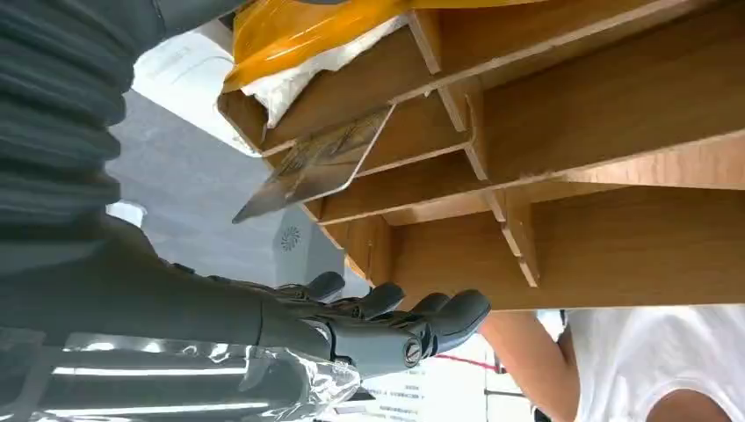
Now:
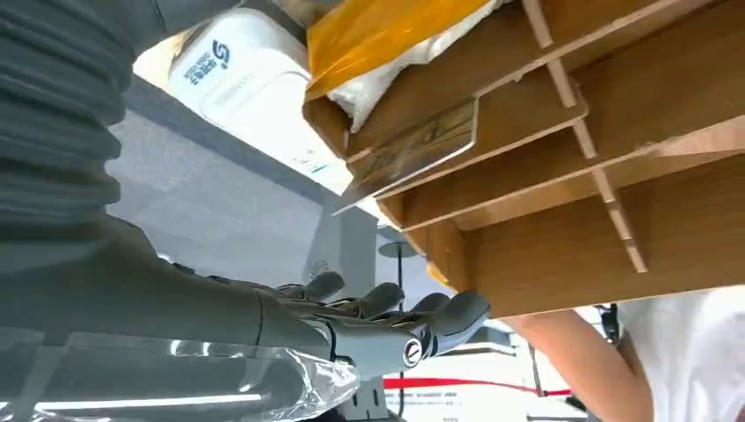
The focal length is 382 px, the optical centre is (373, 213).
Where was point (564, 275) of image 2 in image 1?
[470, 280]
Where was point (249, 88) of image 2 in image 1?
[178, 68]
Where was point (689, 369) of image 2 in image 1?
[616, 363]
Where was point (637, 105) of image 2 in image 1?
[529, 134]
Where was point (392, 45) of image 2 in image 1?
[300, 50]
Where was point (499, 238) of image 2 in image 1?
[421, 237]
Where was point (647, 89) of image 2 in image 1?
[541, 120]
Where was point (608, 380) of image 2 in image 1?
[543, 368]
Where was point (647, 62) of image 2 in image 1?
[545, 94]
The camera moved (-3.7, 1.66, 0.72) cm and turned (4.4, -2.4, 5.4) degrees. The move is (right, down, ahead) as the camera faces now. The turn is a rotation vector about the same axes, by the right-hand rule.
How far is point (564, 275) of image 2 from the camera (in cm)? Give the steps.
In image 1: (470, 280)
Lens distortion: small
Corrected for the turn = (470, 280) rotated by (-4.4, 2.4, -5.4) degrees = (496, 301)
Parallax in x = 496 - 564 = -68 px
Pixels from centre = 496 - 373 = 123 px
Depth = (focal length · move right - pixels from centre · move ahead) / parallax = (382 · (-3.7) - 123 · 0.72) / (-68) = (-1413.4 - 88.56) / (-68) = -1501.96 / (-68) = 22.1 cm
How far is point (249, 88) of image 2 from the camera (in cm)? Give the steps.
In image 1: (178, 68)
Lens distortion: small
Corrected for the turn = (178, 68) rotated by (-4.4, 2.4, -5.4) degrees = (191, 120)
Parallax in x = 191 - 249 = -58 px
Pixels from centre = 191 - 373 = -182 px
Depth = (focal length · move right - pixels from centre · move ahead) / parallax = (382 · (-3.7) - (-182) · 0.72) / (-58) = (-1413.4 - (-131.04)) / (-58) = -1282.36 / (-58) = 22.1 cm
